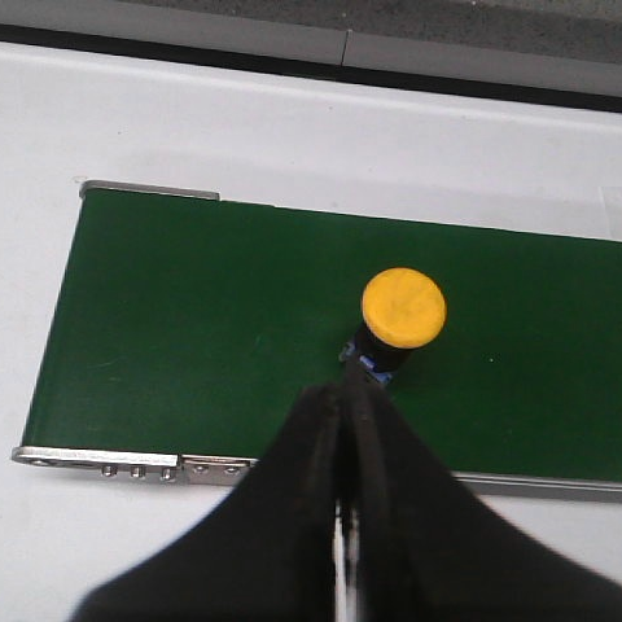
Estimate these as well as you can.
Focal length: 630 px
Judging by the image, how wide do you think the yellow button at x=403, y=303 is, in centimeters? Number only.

3.8

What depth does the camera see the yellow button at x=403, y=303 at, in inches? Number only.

11.2

